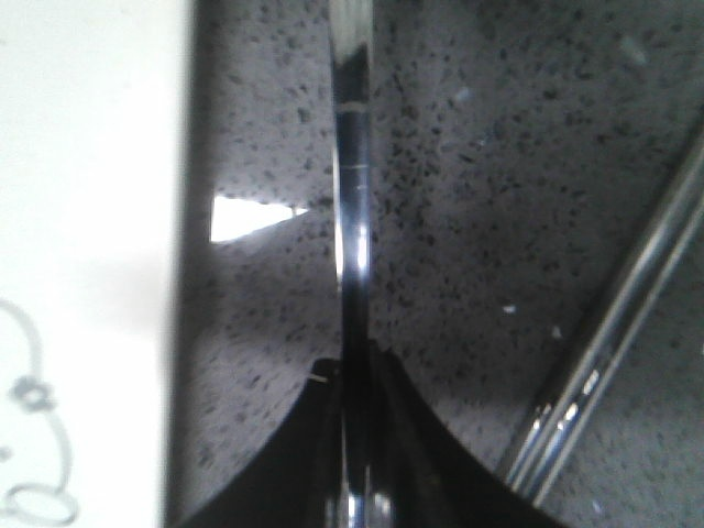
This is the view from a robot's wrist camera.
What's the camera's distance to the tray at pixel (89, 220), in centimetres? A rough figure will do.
13 cm from the camera.
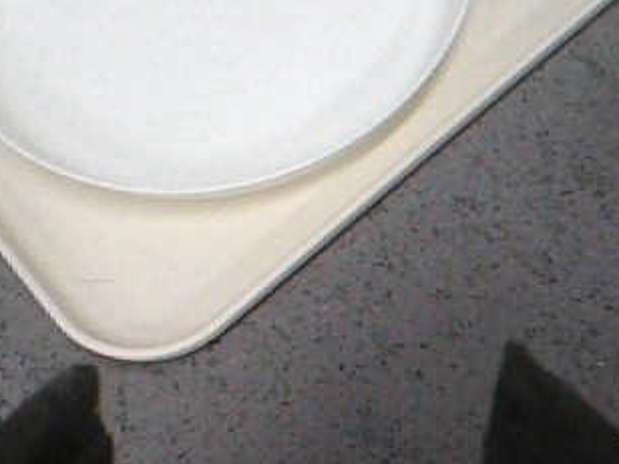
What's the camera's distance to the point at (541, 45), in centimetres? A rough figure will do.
32 cm from the camera.
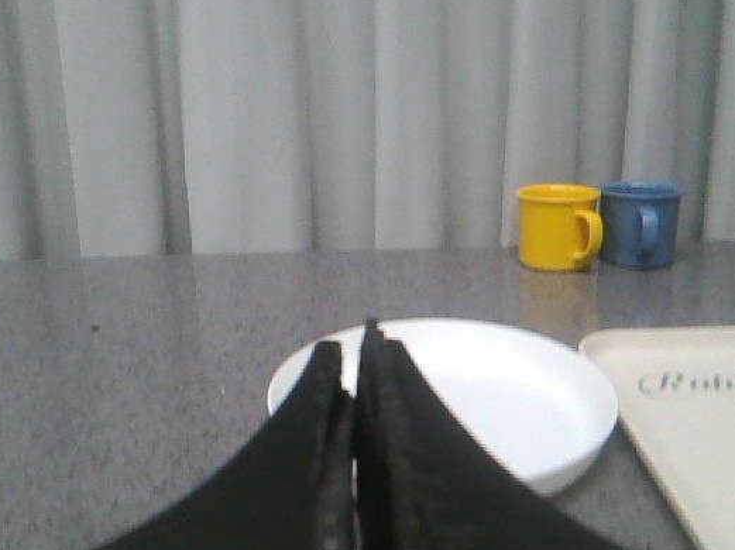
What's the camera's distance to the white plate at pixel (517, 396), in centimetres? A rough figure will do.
41 cm from the camera.
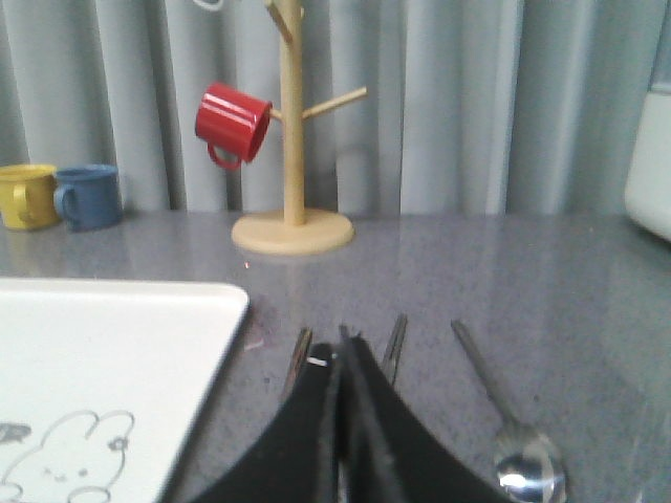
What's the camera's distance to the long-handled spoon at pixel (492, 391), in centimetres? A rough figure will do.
33 cm from the camera.
